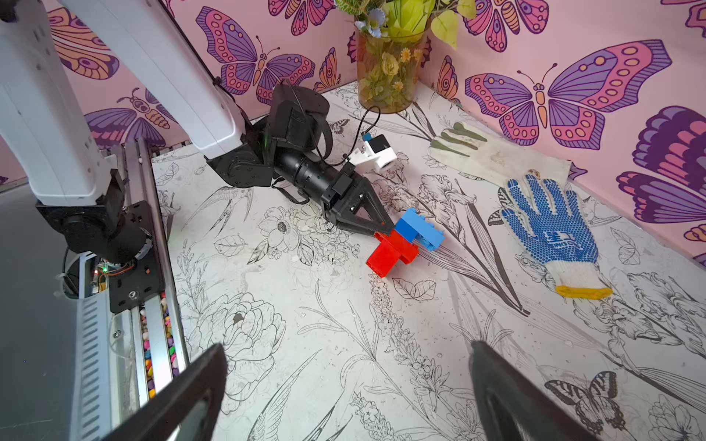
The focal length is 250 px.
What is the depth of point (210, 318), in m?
0.363
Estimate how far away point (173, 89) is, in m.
0.249
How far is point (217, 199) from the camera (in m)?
0.487
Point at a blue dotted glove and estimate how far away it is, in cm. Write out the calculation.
Pixel: (560, 244)
Edges: (528, 174), (574, 297)
Apparent size = sqrt((574 - 528)^2 + (297 - 174)^2) = 131 px
Real size: about 21.6 cm
Depth = focal length * real size / apparent size = 250 * 21.6 / 131 = 41.2 cm
